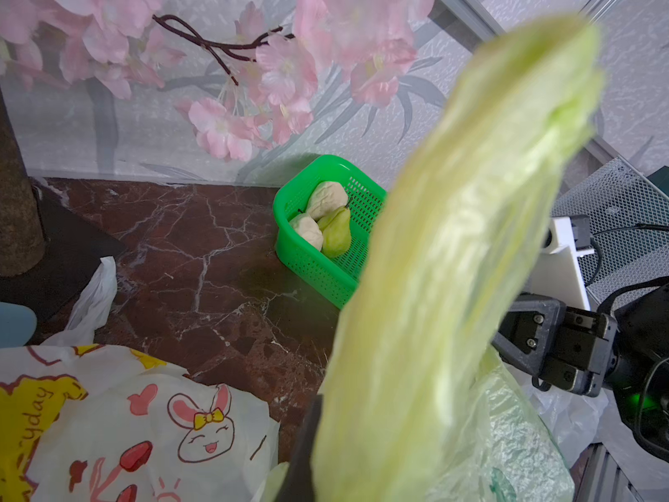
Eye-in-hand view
> If I'm looking through this camera, how far away is the white rabbit-print bag seen at <104, 425>?
(1) 194 mm
(2) 299 mm
1
> Estimate the camera's range to the surface at <26, 277>.
(1) 281 mm
(2) 682 mm
(3) 438 mm
1
> which one closer to camera, the surface at <627, 275> or the surface at <90, 198>?
(1) the surface at <90, 198>
(2) the surface at <627, 275>
1
> I'd like the distance from the camera to the surface at <587, 469>.
(1) 948 mm
(2) 376 mm
(3) 597 mm
3
